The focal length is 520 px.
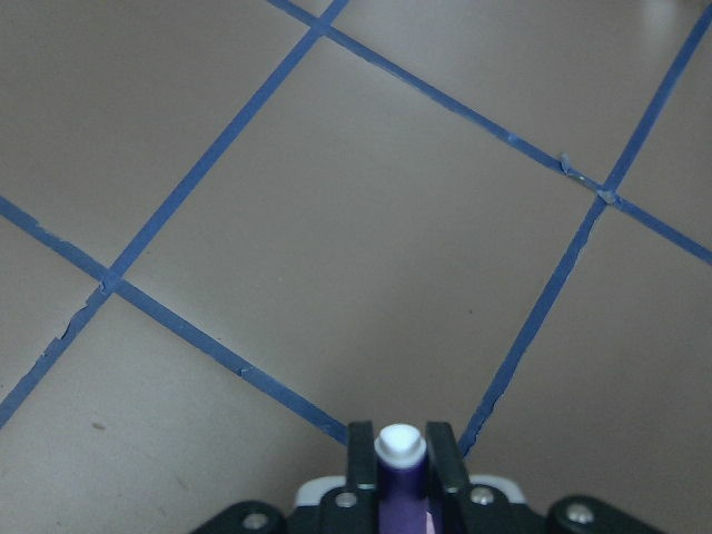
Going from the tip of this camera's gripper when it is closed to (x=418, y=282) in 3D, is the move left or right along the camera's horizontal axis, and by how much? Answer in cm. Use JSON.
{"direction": "right", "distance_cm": 2.7}

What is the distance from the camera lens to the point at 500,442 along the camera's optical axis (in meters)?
0.320

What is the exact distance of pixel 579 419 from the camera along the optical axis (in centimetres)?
32.7

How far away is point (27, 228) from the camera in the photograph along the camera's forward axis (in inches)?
13.15

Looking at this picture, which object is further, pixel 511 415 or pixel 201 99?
pixel 201 99

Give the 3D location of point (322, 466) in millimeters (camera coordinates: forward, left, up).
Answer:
(309, 22, -118)

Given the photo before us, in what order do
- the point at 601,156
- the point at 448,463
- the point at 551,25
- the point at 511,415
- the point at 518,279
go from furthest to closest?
the point at 551,25, the point at 601,156, the point at 518,279, the point at 511,415, the point at 448,463

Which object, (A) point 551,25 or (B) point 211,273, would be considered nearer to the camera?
(B) point 211,273

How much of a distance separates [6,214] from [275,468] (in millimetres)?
240

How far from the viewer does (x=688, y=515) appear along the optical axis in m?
0.316

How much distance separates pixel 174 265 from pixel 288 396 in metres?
0.113

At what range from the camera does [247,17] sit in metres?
0.389

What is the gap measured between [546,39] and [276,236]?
26.3 centimetres

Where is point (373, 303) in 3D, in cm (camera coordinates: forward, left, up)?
(33.7, -0.9, -2.2)

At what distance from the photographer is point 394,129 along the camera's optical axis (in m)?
0.372

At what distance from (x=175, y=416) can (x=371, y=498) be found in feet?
0.758

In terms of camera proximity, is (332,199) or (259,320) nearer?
(259,320)

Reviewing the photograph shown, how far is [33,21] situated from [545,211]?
1.297 feet

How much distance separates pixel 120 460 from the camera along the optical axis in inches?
11.89

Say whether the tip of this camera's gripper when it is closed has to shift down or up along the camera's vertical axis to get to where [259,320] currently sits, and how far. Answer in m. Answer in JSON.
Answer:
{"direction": "up", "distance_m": 0.024}

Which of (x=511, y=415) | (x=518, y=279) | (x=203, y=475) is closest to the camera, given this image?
(x=203, y=475)

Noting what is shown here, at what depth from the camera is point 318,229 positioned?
34.8 cm

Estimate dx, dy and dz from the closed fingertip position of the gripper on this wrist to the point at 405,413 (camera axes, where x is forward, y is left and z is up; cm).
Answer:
(16.0, -1.6, -3.2)

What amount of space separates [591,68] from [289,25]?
234mm

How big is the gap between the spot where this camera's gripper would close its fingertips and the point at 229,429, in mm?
180

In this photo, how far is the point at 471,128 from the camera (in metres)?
0.377

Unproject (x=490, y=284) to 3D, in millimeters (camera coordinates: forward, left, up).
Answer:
(346, -88, -10)
